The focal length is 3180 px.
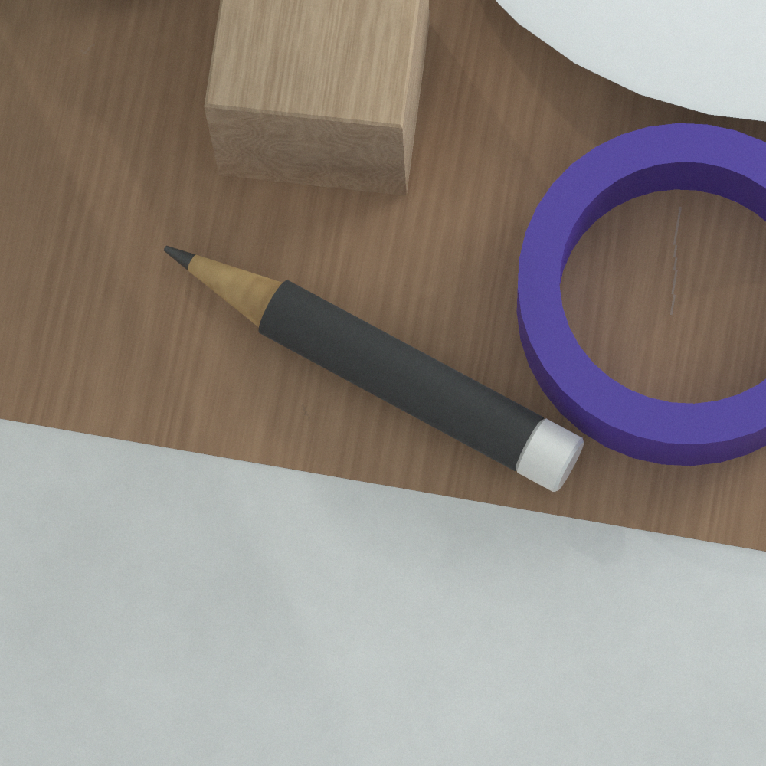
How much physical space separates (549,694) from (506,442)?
0.247ft

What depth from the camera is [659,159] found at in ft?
3.14

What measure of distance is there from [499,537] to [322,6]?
166 mm

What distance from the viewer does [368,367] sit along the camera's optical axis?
949mm

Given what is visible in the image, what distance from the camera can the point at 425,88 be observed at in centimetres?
99.3

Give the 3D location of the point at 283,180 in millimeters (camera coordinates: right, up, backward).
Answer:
(-31, 63, -983)

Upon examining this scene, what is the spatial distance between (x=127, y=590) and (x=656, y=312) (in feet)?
0.60

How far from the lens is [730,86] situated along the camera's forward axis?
0.97m

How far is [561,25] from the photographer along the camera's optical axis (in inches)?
38.41

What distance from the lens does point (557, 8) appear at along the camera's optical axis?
979mm

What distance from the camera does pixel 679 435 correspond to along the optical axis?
36.74 inches

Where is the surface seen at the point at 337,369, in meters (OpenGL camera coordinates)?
(-0.014, 0.004, -0.954)

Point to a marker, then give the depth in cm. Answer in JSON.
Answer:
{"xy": [394, 371], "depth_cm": 94.7}

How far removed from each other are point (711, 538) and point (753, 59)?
149 mm

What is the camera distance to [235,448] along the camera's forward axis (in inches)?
37.83
